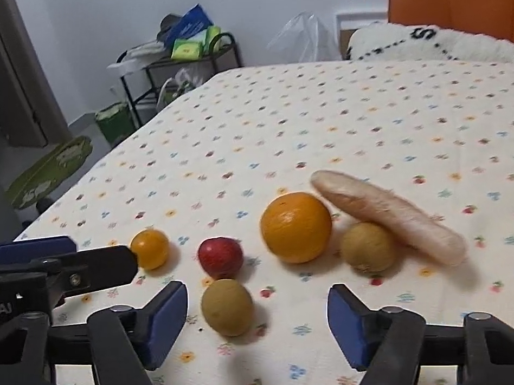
Smaller in real life: the brownish-green round fruit at (227, 304) or the orange at (297, 221)? Answer: The brownish-green round fruit.
Which way along the image's horizontal axis does the red fruit at (218, 255) need to go to meet the orange at (297, 221)? Reply with left or right. Answer: Right.
Which is it in the photo: is the orange at (297, 221) up or down from the brownish-green round fruit at (227, 304)? Answer: Up.
